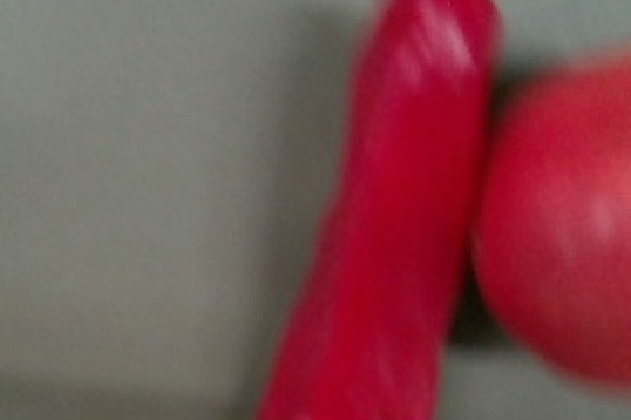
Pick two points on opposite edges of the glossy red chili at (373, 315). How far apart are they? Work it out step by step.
Actual size ≈ 3.6 cm
Opposite edges: (298, 295), (443, 335)
Apparent size = √((443 - 298)² + (335 - 295)²) = 150 px
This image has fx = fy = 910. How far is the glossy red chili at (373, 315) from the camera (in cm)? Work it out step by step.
Depth = focal length · actual size / apparent size = 910 · 3.6 / 150 = 21.8 cm
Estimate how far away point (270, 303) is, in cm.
24.6
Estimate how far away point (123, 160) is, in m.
0.24
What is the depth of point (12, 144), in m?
0.24
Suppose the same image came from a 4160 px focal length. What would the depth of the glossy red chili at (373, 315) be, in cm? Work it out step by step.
Depth = focal length · actual size / apparent size = 4160 · 3.6 / 150 = 99.8 cm
